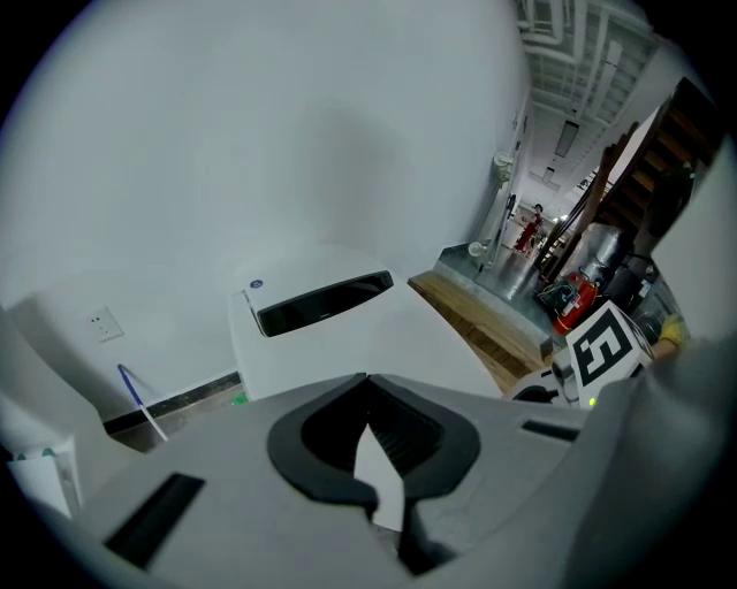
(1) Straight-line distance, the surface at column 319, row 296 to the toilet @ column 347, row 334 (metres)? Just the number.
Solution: 0.077
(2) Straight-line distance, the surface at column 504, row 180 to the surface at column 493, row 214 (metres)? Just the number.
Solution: 0.543
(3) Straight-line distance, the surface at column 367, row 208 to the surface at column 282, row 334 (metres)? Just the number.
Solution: 0.465
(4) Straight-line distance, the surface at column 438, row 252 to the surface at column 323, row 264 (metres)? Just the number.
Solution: 1.098
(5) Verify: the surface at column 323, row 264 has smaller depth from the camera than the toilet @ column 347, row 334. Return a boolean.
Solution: false
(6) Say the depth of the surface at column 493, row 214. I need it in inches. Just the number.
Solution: 71.5
